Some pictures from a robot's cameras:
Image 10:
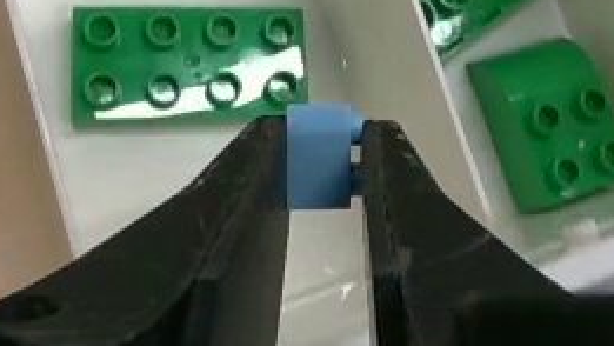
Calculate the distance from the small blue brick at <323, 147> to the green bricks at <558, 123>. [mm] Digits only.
128

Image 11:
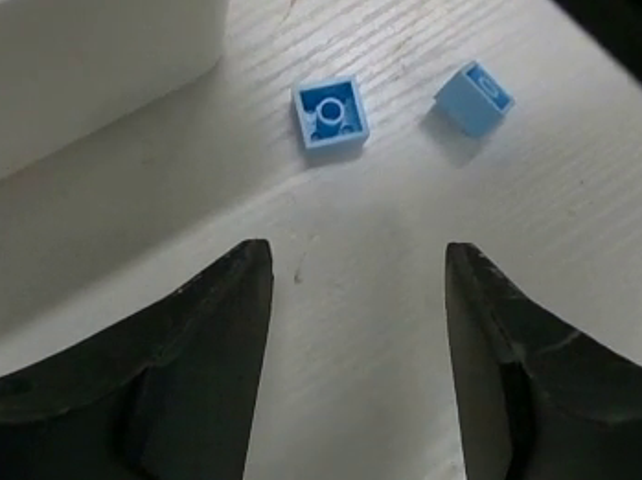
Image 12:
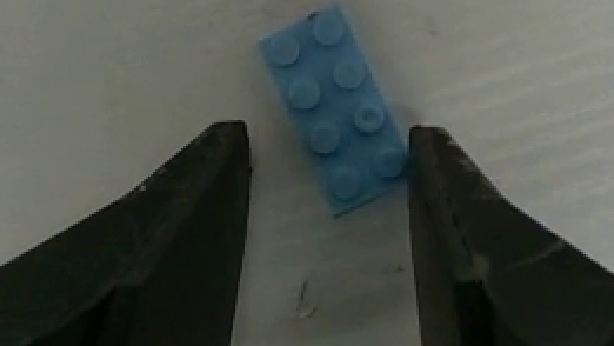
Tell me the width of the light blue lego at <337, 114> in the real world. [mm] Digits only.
16

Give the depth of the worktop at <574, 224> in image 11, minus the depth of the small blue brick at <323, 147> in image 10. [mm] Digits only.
43

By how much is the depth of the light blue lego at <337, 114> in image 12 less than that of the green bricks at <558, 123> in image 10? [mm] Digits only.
106

